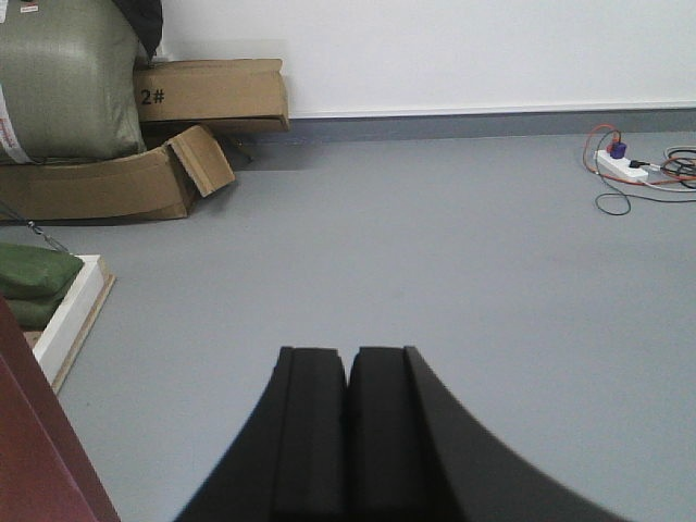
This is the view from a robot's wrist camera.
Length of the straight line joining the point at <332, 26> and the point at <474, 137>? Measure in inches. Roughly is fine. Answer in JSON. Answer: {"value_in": 30}
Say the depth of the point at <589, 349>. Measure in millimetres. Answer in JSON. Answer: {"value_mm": 1332}
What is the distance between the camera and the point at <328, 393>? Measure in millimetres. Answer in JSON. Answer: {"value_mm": 112}
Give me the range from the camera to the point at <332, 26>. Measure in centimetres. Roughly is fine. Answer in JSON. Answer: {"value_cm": 203}
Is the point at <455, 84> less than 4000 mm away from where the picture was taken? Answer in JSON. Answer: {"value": true}
